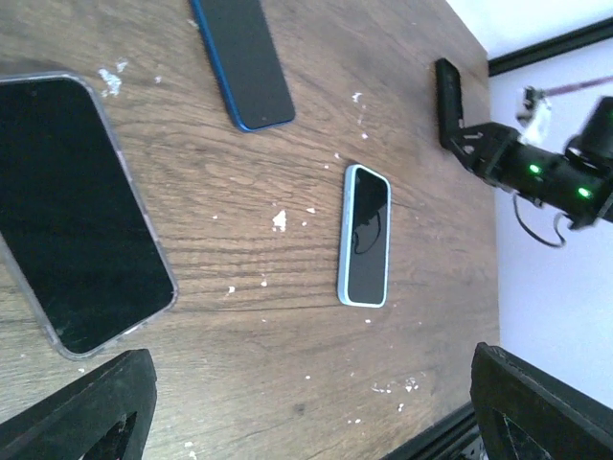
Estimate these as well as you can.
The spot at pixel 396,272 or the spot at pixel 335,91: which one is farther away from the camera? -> the spot at pixel 396,272
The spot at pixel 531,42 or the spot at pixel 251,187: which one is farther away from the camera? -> the spot at pixel 531,42
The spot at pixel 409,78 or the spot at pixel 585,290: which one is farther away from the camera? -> the spot at pixel 585,290
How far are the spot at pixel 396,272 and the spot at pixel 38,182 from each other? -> 38.3 centimetres
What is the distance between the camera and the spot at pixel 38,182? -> 19.4 centimetres
